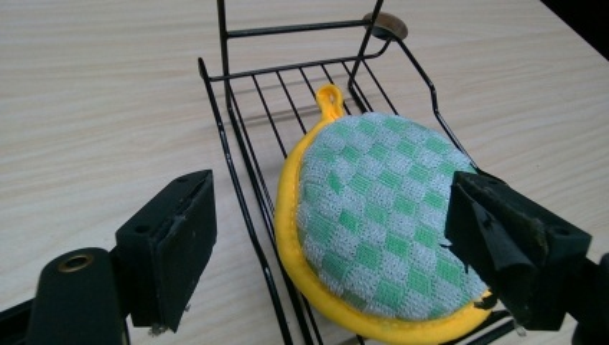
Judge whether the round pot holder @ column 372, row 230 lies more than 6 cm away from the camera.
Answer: yes
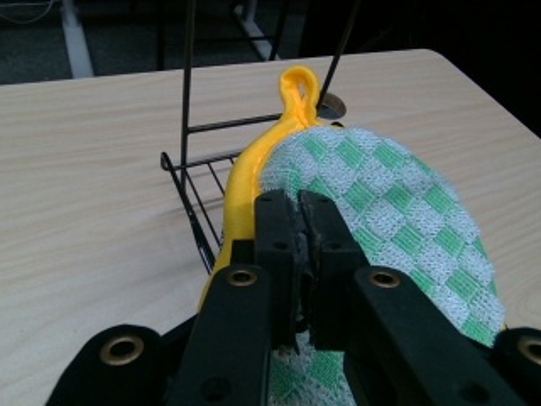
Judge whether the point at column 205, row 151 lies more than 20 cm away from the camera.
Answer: yes
